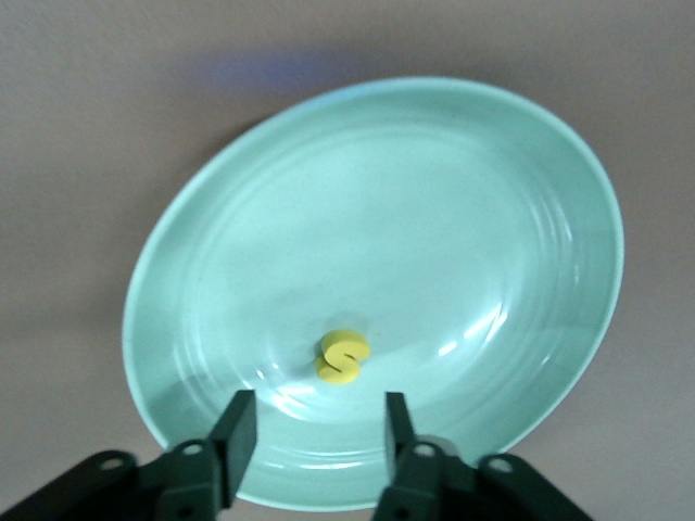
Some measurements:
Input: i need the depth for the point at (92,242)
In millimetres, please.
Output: Approximately 148 millimetres
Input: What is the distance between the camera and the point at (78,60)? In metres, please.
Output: Approximately 0.123 metres
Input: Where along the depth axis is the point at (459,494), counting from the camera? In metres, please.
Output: Approximately 0.105 metres
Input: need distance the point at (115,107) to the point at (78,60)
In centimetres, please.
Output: Approximately 1.5 centimetres
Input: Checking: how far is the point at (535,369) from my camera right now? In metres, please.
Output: Approximately 0.207 metres
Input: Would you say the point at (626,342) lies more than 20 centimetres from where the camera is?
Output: Yes
